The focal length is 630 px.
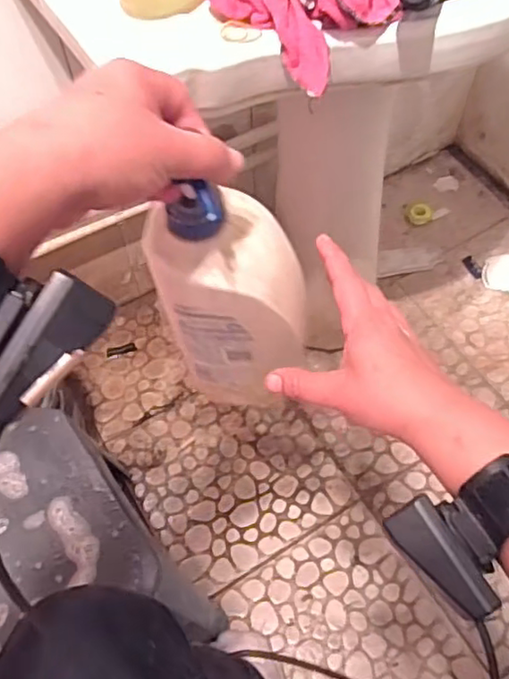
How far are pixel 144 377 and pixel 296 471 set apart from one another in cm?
31.3

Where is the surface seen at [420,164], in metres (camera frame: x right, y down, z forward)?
(0.366, -0.384, 1.388)

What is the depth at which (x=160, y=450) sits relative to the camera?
1045 mm

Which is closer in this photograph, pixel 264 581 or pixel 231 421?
pixel 264 581

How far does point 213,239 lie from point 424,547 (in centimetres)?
21.4

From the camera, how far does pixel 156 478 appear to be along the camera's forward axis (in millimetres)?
1022

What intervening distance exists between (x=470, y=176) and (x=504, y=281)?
282mm

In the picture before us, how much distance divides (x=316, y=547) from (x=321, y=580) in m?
0.048

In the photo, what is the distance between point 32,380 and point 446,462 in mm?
221

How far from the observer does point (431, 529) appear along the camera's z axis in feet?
1.127

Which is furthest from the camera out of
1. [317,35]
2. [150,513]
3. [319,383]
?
[150,513]

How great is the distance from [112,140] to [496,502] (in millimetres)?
257

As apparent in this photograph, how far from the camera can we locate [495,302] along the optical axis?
1188 mm

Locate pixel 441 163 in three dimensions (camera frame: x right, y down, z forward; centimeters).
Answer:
(40.8, -38.3, 137.5)

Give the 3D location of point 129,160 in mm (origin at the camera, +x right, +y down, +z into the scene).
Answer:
(-54, -77, 275)

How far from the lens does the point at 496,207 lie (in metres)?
1.319

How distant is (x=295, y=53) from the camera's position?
44.7 centimetres

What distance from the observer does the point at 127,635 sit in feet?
1.442

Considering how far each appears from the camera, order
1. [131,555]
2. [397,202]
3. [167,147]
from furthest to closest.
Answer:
[397,202], [131,555], [167,147]

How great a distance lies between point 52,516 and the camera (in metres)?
0.658

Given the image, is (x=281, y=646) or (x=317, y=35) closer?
(x=317, y=35)

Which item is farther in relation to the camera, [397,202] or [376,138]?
[397,202]

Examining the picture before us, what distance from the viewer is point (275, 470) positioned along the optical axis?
1023 mm
